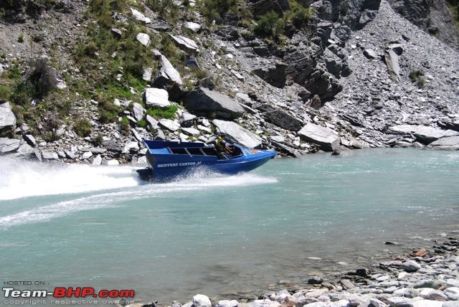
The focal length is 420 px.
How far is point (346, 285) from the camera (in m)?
6.773
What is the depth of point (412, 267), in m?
7.402
